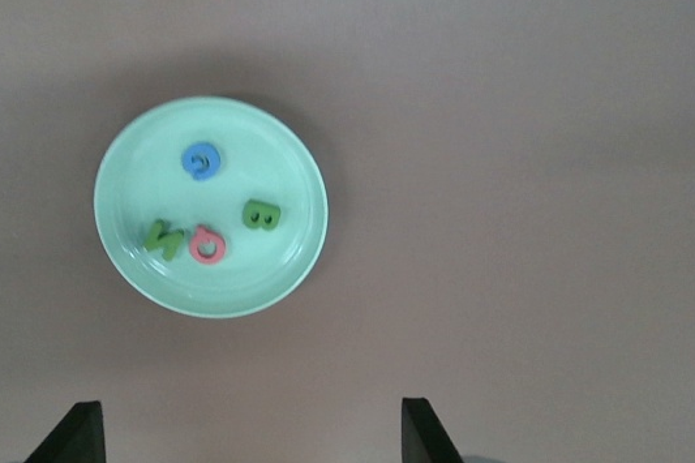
Input: The gripper should point straight at the mint green plate at [145, 187]. How far must it move in each in-plane direction? Use millimetres. No need to be exact.
Output: That's 109 millimetres to the left and 60 millimetres up.
Input: How far must you still advance to be level with the mint green plate at [145, 187]? Use millimetres. No need to be exact.
Output: 288 millimetres from the fingertips.
